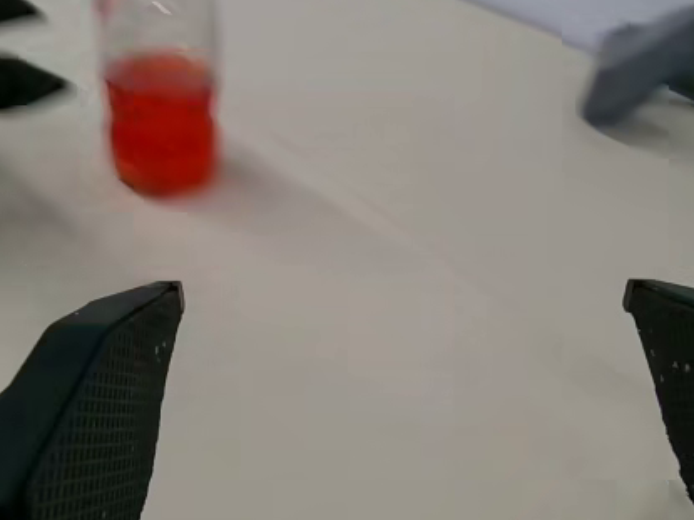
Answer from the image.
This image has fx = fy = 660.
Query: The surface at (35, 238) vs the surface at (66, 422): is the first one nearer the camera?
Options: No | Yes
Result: No
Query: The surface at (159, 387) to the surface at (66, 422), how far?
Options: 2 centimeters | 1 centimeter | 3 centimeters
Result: 3 centimeters
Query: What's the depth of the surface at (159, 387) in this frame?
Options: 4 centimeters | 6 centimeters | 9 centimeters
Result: 9 centimeters
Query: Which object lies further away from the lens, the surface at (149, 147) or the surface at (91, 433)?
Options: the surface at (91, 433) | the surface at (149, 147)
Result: the surface at (149, 147)
